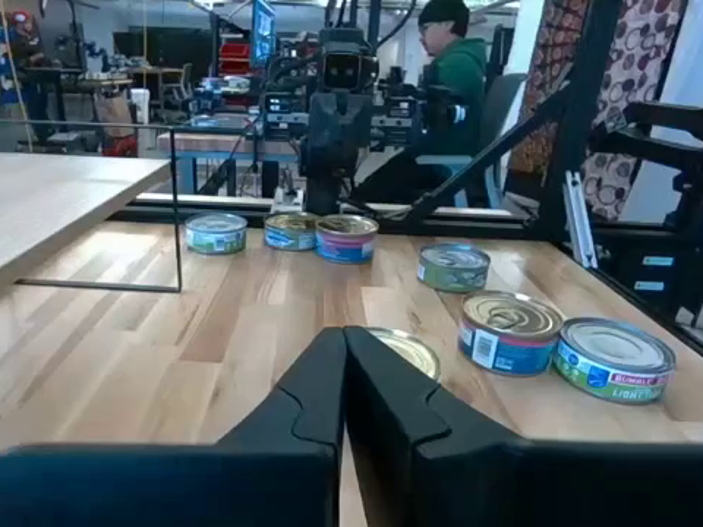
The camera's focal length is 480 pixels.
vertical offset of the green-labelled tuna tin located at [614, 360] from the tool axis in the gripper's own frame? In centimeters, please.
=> down 14.2
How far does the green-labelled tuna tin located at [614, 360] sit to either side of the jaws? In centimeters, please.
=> right 23.7
